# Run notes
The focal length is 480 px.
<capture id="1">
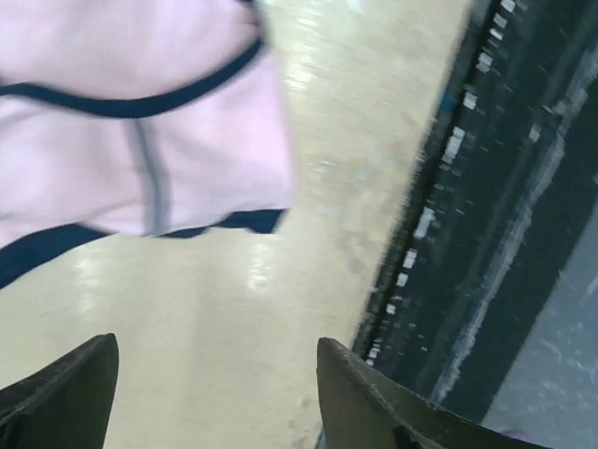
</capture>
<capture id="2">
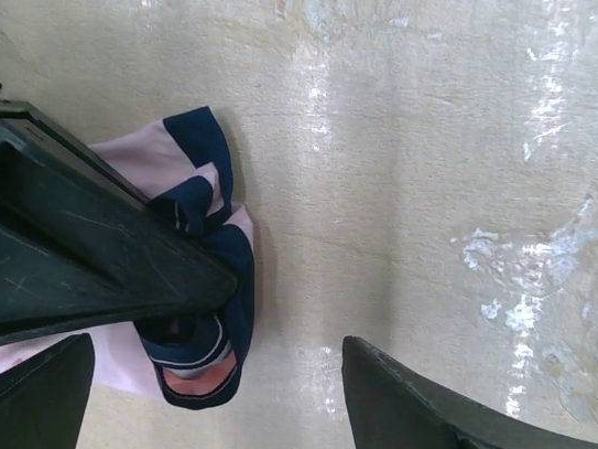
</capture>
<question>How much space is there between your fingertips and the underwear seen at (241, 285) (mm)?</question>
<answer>22 millimeters</answer>
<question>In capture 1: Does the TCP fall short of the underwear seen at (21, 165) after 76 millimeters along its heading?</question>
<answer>yep</answer>
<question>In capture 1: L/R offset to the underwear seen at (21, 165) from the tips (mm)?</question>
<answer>left 95 millimeters</answer>
